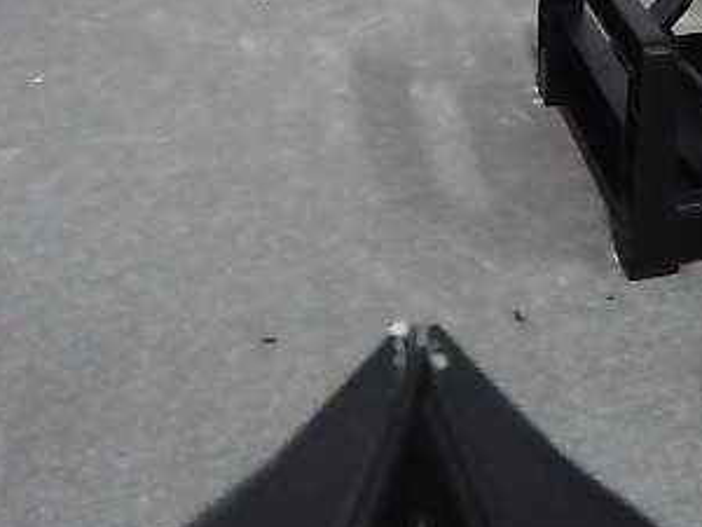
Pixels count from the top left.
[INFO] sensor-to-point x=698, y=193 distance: 0.31 m
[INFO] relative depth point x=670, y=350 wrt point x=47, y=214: -0.08 m
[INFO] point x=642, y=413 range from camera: 0.28 m
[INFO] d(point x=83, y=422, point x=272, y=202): 0.10 m
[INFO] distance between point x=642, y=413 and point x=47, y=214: 0.21 m
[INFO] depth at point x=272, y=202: 0.37 m
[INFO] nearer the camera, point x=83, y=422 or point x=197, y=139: point x=83, y=422
